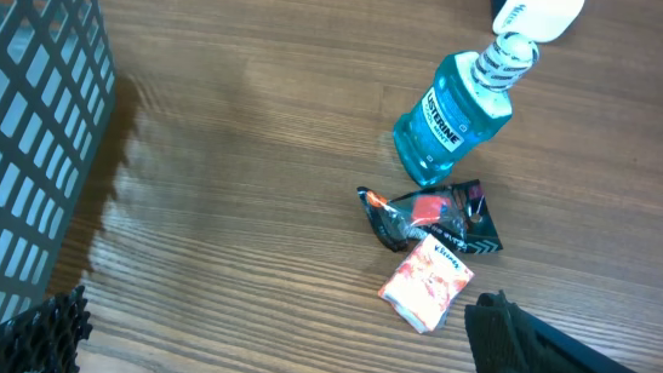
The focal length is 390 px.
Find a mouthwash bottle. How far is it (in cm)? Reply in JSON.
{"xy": [462, 110], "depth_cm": 31.6}
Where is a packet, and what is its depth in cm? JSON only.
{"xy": [443, 211], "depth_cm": 38.1}
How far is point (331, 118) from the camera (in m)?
0.442
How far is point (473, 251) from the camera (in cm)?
37.6
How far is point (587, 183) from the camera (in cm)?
43.5
